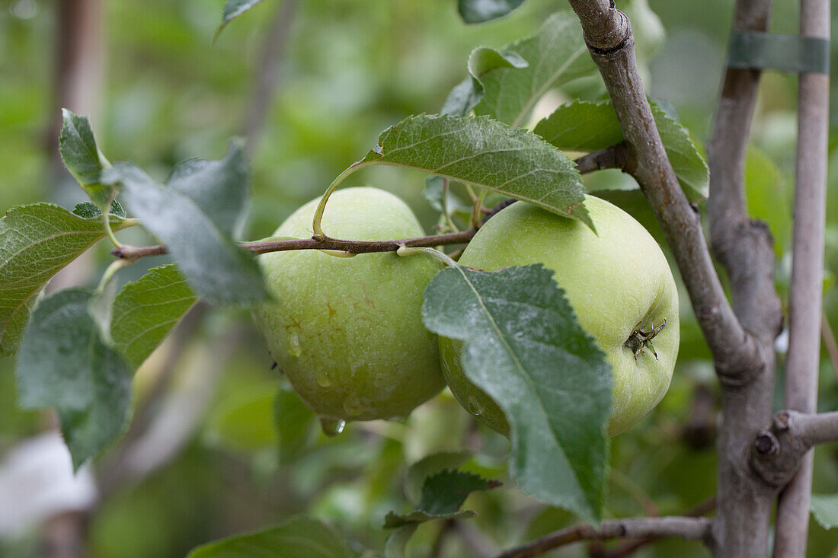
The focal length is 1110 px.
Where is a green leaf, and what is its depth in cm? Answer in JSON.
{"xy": [533, 375], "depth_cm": 29.8}
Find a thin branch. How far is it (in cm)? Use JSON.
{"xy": [366, 248], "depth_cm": 34.8}
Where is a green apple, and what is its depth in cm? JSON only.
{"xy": [596, 294], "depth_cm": 33.1}
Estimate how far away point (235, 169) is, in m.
0.286
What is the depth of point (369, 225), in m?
0.373
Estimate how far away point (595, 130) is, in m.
0.363
